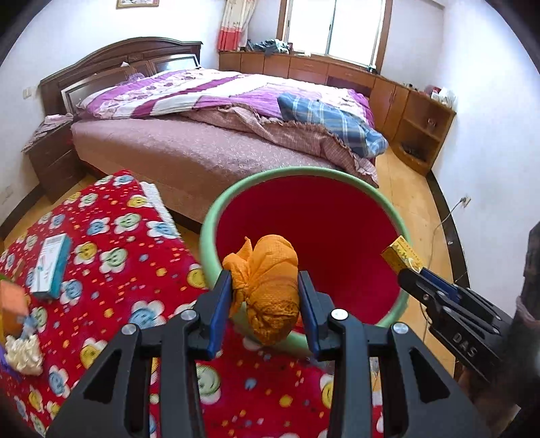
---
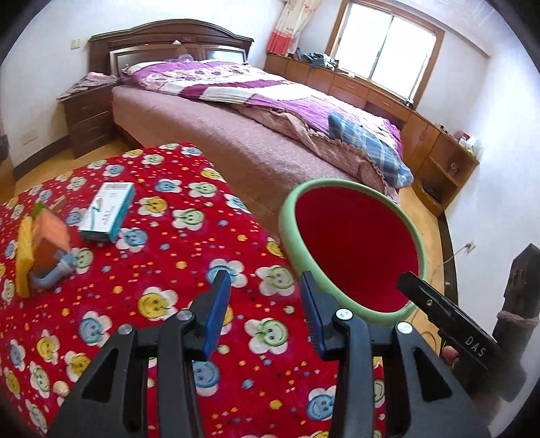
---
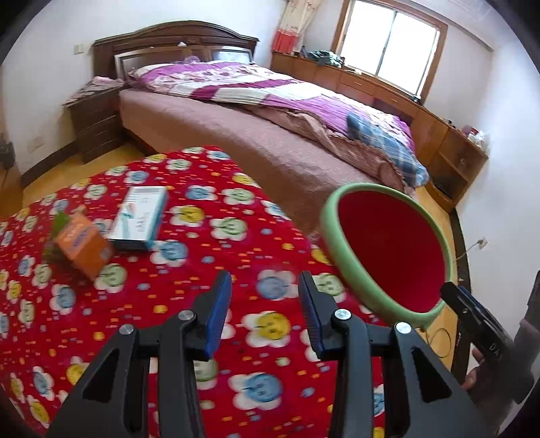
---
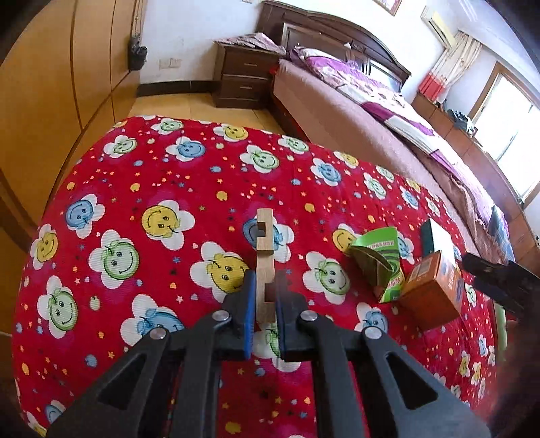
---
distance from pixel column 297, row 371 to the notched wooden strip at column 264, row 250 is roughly 8 centimeters
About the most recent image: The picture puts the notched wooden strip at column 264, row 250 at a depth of 12 centimeters.
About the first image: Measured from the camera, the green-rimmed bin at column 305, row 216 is 33 centimeters away.
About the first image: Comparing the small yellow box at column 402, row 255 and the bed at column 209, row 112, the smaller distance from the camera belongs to the small yellow box.
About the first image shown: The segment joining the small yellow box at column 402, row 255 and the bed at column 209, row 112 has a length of 79 centimeters.
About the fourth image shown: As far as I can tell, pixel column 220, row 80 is 120 centimeters from the camera.
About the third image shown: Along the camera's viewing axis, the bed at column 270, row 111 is 78 centimeters out.
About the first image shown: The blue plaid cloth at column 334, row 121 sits 51 centimeters from the camera.
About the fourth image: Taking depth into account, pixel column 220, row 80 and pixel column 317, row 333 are 159 centimeters apart.
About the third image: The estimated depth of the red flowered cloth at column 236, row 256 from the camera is 21 centimeters.
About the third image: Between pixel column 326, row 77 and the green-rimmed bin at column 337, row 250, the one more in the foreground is the green-rimmed bin at column 337, row 250.
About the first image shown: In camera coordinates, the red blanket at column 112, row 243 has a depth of 20 centimeters.
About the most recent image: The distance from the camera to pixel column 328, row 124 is 92 centimeters.
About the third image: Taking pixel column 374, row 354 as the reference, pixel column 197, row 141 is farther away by 71 centimeters.
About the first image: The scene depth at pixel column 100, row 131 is 78 centimeters.
